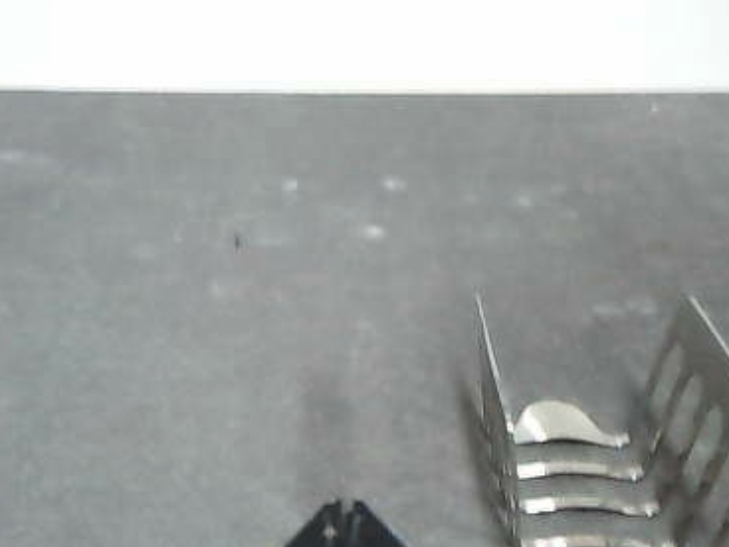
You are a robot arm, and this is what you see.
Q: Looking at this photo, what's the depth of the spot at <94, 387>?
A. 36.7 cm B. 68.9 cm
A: A
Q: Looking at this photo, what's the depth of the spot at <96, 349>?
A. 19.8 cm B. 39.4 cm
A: B
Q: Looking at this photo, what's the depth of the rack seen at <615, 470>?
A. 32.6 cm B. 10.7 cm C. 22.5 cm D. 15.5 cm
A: A
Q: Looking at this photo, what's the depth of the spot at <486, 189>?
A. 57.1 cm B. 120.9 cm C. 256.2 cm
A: A
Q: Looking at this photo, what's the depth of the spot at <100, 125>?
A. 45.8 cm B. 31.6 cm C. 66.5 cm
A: C
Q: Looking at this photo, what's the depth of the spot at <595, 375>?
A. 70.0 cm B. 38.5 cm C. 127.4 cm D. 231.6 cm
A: B
